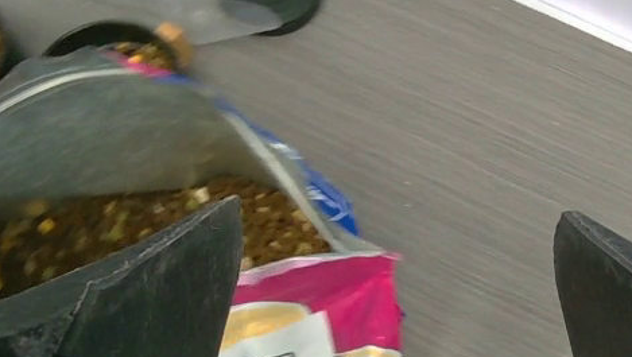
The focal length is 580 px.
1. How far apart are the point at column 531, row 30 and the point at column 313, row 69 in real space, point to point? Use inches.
Roughly 9.4 inches in a straight line.
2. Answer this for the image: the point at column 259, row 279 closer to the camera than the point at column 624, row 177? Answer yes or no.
yes
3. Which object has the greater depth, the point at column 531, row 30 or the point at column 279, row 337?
The point at column 531, row 30, it's more distant.
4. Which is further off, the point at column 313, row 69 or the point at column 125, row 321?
That would be the point at column 313, row 69.
